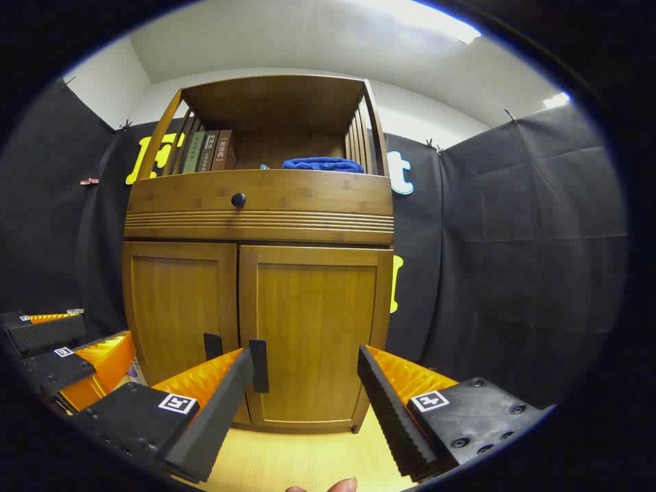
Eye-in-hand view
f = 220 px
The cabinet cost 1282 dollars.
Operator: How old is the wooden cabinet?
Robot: Can't tell from the photo.
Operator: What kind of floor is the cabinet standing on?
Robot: A light, wood-look floor.
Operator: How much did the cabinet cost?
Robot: 1282 dollars.
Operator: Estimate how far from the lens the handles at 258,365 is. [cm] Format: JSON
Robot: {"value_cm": 33.0}
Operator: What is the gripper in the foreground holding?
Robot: It doesn't appear to be holding anything.
